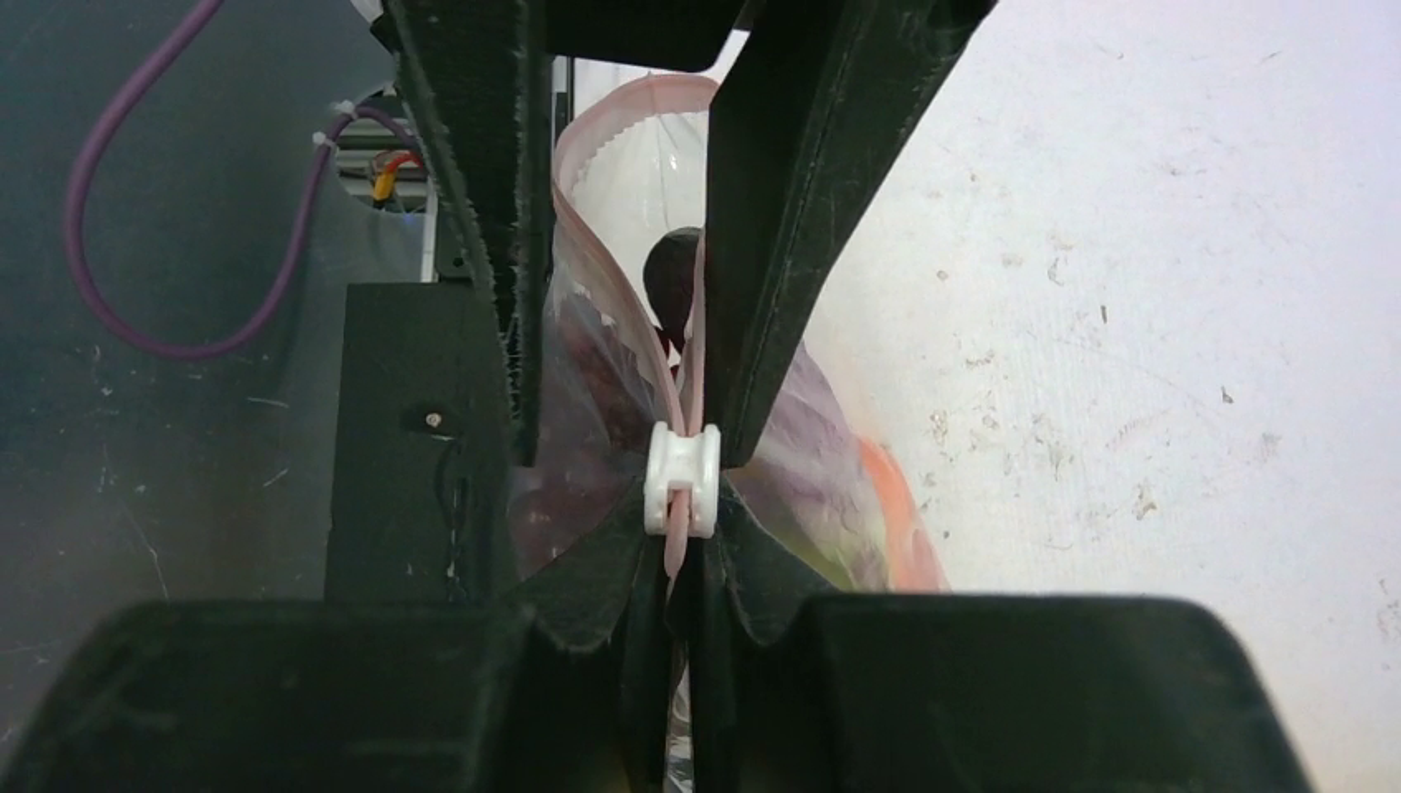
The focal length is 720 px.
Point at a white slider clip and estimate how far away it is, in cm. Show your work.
Location: (683, 458)
Opposite edges: (646, 477), (717, 482)
Size in the image = sqrt((717 - 646)^2 + (482 - 477)^2) = 71 px
Real size: about 1.1 cm
Depth = focal length * real size / size in the image = 720 * 1.1 / 71 = 11.2 cm
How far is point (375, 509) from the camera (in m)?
0.407
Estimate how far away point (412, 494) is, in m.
0.409
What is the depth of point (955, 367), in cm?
45.2
